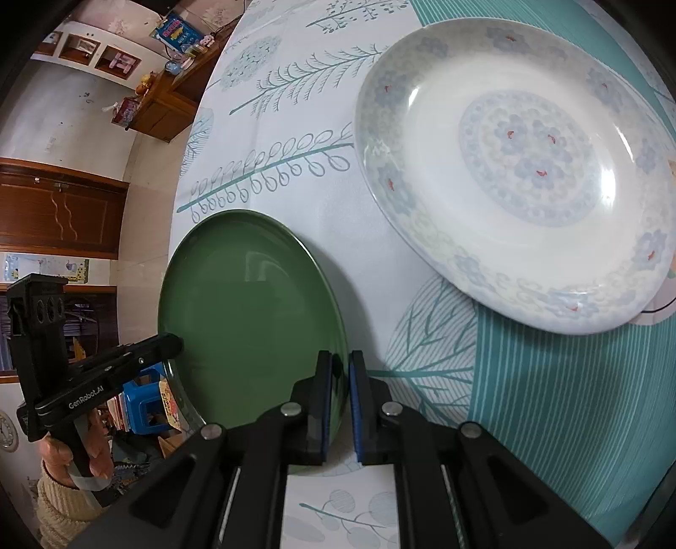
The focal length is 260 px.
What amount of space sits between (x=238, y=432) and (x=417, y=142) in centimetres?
15.2

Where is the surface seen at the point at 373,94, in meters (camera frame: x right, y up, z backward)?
(0.017, 0.098, -0.101)

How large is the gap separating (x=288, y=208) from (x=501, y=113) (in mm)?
140

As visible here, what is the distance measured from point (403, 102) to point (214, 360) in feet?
0.659

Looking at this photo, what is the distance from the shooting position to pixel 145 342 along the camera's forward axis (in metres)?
0.155

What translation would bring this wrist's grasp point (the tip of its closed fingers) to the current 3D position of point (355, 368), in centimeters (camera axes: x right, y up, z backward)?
(0.5, 0.5, 2.8)

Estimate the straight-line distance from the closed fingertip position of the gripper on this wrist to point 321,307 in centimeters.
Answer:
3.0

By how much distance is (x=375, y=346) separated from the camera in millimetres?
127

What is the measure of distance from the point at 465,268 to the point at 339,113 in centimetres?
12.5

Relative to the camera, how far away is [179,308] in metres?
0.180

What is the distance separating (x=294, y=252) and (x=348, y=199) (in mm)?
42

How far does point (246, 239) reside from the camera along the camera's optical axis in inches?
5.72

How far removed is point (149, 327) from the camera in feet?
5.464

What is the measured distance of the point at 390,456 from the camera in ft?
0.206

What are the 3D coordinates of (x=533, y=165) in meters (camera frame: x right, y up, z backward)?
(0.098, 0.064, -0.092)

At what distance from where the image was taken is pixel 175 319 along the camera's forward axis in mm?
181

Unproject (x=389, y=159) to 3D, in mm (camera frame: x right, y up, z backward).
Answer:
(23, 62, -109)

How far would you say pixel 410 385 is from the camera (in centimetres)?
11.9

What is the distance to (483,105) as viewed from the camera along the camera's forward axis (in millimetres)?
100

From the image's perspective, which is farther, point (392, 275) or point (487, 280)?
point (392, 275)

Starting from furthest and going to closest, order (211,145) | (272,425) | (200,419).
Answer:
(211,145) > (200,419) > (272,425)

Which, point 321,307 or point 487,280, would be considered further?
point 321,307

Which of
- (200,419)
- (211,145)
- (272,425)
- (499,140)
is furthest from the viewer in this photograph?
(211,145)

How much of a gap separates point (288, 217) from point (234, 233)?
0.117ft

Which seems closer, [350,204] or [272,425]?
[272,425]

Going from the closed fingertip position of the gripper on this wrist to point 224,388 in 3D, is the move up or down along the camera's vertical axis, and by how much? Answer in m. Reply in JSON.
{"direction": "down", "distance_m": 0.032}

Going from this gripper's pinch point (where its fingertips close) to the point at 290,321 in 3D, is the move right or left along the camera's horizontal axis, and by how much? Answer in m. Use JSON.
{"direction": "left", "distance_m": 0.027}
